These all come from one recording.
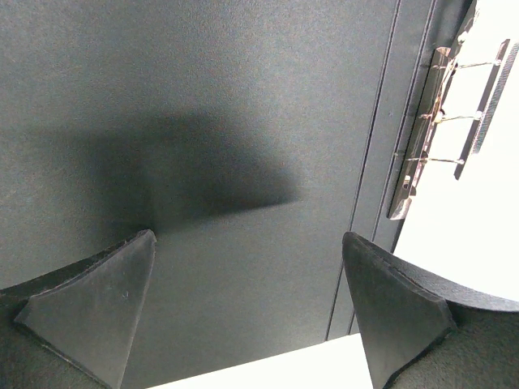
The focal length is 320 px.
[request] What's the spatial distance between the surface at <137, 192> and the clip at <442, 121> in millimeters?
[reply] around 160 millimeters
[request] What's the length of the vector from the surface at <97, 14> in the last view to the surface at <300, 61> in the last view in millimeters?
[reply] around 79 millimeters
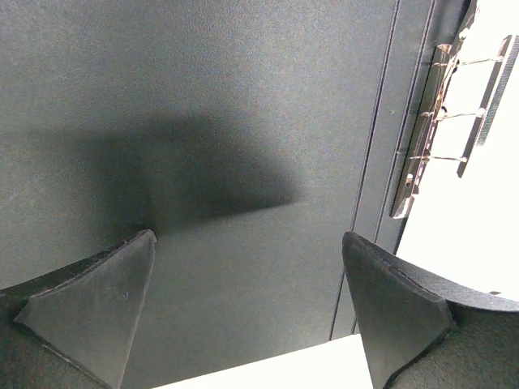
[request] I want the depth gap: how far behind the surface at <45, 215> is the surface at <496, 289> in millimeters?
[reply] around 154 millimeters
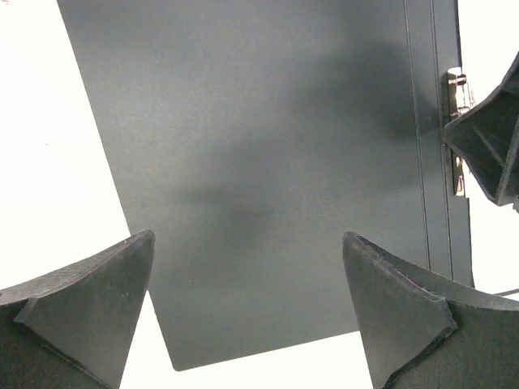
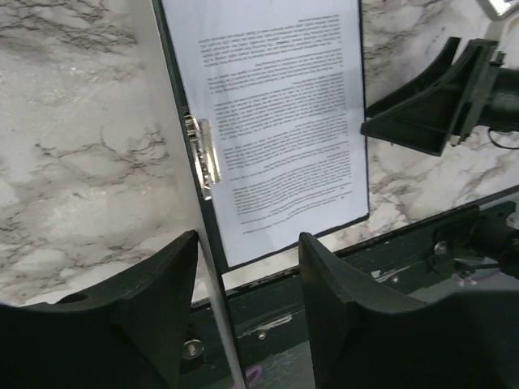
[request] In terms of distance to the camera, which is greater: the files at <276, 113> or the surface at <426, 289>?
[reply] the surface at <426, 289>
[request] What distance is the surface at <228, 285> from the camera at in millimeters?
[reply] around 407 millimeters
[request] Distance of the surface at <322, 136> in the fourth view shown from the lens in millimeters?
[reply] around 388 millimeters
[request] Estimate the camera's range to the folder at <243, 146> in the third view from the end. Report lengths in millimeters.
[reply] around 147 millimeters
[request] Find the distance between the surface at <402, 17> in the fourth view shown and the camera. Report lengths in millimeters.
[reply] around 380 millimeters
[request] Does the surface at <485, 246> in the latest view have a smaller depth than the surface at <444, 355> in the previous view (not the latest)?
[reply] no
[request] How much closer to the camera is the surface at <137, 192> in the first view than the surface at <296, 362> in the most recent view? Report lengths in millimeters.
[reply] 357 millimeters
